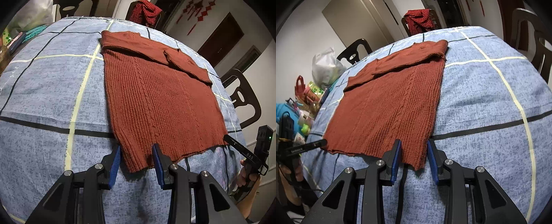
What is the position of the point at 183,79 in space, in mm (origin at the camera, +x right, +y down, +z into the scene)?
(121, -99, 240)

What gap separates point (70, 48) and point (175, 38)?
307.5 centimetres

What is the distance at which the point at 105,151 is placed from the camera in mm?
117

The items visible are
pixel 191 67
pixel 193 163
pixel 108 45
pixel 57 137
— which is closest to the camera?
pixel 57 137

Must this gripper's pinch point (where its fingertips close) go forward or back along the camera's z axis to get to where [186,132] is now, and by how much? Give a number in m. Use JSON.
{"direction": "forward", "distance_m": 0.033}

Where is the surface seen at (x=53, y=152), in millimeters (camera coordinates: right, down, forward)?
(-96, 40, 91)

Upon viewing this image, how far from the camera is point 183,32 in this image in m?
1.840

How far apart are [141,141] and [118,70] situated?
12.6 centimetres

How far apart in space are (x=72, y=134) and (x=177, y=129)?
0.151m

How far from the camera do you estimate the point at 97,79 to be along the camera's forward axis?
15.5 centimetres

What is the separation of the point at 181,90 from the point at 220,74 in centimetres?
290.5

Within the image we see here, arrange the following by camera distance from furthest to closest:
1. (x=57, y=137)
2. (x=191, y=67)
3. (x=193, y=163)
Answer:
(x=191, y=67)
(x=193, y=163)
(x=57, y=137)

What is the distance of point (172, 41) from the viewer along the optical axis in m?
0.394

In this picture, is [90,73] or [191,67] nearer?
[90,73]

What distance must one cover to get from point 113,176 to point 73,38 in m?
0.323

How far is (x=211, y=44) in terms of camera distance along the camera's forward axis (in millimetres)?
1443

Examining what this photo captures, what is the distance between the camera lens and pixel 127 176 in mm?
113

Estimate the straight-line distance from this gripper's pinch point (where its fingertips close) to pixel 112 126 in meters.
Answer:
0.038

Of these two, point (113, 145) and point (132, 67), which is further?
point (132, 67)

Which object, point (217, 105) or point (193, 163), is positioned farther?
point (217, 105)

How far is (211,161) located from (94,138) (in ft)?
0.722

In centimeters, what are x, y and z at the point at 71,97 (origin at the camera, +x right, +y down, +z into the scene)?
(-9.1, -2.8, 12.7)

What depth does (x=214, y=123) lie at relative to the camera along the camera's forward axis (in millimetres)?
212

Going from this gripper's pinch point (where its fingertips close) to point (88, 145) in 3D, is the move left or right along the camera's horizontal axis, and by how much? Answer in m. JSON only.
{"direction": "left", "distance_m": 0.056}

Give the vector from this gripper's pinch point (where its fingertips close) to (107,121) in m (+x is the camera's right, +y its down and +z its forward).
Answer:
(-0.037, -0.030, 0.003)

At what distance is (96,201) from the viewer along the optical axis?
0.135 ft

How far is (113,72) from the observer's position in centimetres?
16.6
